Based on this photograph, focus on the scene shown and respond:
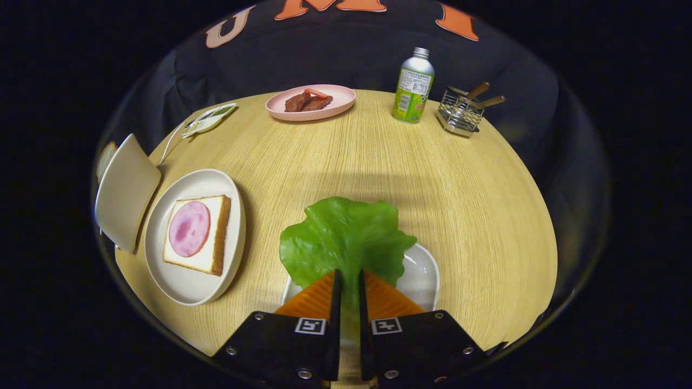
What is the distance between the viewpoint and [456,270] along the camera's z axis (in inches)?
5.83

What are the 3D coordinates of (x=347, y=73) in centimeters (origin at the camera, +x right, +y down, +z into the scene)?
(-1.2, -45.6, 41.3)

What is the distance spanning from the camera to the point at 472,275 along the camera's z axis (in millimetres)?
143

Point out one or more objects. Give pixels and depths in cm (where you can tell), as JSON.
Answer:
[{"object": "round white plate", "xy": [186, 283]}, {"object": "green lettuce leaf", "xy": [343, 237]}, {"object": "small white tray", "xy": [421, 275], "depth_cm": 14.4}, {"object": "green-and-white bottle", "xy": [413, 86], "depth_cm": 20.7}, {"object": "cream toaster", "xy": [125, 192]}, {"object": "wire basket", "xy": [459, 113]}]

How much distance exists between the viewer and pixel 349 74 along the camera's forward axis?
1.359ft

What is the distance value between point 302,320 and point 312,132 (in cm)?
28.9

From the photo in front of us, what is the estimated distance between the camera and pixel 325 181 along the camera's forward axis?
21.0cm

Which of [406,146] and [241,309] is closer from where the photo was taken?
[241,309]

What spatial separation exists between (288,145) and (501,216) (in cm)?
34.3

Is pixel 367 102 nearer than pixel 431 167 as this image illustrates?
No

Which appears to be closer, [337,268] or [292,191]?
[337,268]

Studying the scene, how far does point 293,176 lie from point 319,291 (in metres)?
0.160

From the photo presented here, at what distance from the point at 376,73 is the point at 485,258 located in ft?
1.905

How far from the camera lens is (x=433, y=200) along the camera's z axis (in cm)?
19.8

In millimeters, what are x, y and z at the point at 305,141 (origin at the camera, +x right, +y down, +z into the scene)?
(-72, -106, 255)

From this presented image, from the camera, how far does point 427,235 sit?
172 mm

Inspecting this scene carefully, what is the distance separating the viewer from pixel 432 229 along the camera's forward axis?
0.176 m

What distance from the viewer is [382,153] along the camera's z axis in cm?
24.1
